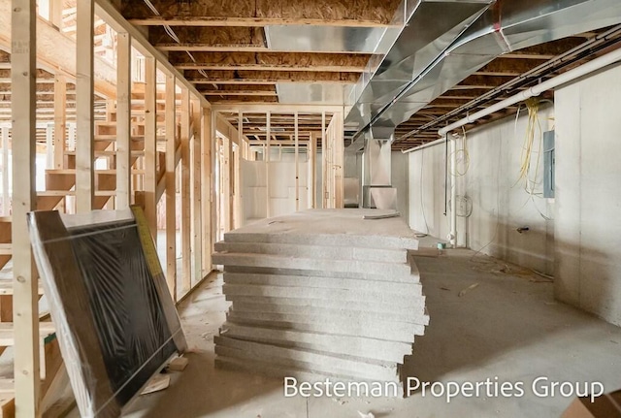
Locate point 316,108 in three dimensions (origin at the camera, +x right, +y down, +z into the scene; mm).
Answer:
(90, -1438, 4453)

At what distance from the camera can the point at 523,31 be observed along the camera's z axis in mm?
1898

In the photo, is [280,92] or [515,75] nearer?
[515,75]

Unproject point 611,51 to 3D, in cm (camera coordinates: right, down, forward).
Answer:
(249, -130, 258)

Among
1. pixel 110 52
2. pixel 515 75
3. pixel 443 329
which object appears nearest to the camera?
pixel 443 329

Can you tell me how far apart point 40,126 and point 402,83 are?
7.27m

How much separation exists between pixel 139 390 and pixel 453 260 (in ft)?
15.7

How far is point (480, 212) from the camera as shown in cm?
571

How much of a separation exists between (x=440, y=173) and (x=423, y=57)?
545cm

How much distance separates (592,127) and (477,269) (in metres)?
2.38

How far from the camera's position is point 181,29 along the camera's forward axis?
261 cm

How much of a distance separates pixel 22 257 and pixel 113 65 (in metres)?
2.89

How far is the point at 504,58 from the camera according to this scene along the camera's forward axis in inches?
120

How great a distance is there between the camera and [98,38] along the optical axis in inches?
210

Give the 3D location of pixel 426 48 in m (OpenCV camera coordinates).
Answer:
(0.81, -1.12, 2.19)

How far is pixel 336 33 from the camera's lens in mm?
2439

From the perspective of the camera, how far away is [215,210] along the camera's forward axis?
4312 millimetres

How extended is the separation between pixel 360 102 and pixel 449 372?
2613mm

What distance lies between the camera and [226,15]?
222cm

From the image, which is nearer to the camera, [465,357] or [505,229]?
[465,357]

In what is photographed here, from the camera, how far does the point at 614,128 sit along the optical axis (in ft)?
8.77

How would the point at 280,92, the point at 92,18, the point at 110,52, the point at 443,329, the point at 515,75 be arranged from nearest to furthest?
the point at 92,18
the point at 443,329
the point at 515,75
the point at 280,92
the point at 110,52

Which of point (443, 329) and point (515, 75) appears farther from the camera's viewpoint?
point (515, 75)
